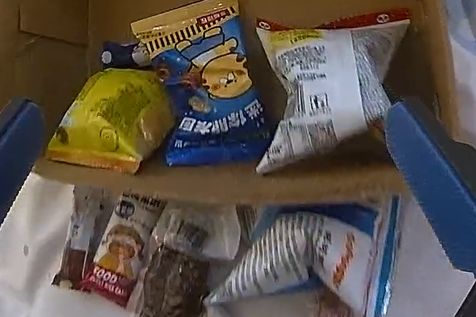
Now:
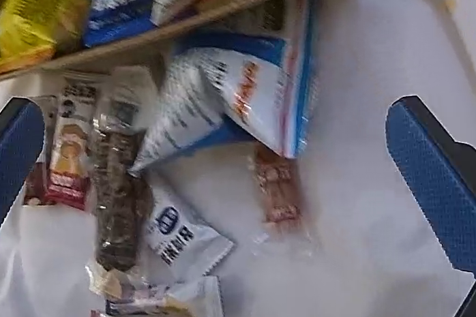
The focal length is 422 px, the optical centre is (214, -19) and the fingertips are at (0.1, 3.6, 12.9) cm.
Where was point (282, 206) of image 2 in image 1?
out of view
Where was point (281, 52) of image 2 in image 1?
[374, 223]
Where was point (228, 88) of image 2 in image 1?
[331, 257]
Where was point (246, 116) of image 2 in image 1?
[341, 283]
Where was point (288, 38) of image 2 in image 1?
[380, 208]
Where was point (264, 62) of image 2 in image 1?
[359, 232]
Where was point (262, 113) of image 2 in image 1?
[355, 281]
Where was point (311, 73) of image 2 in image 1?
[395, 244]
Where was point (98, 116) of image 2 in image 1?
[163, 230]
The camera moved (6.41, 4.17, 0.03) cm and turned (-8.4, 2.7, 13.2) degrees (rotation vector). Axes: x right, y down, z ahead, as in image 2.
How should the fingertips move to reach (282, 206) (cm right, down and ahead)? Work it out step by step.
Same point in image 1: out of view, so can't triangulate
Depth by eye ≈ 18.9 cm
Right of the camera ≈ 3.5 cm
Down from the camera ≈ 11.4 cm
Offset = (right, down, depth) - fingertips = (3.5, 11.4, 18.9) - (0.1, 3.6, 12.9) = (3.4, 7.8, 6.0) cm
Between the fingers? no
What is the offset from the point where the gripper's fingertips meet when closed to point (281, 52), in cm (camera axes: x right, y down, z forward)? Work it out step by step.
Same point in image 1: (374, 223)
Lens distortion: too large to triangulate
Depth by eye ≈ 19.2 cm
Right of the camera ≈ 3.2 cm
Down from the camera ≈ 3.3 cm
Offset = (right, down, depth) - fingertips = (3.2, 3.3, 19.2) - (0.1, 3.6, 12.9) = (3.1, -0.3, 6.3) cm
Between the fingers? no
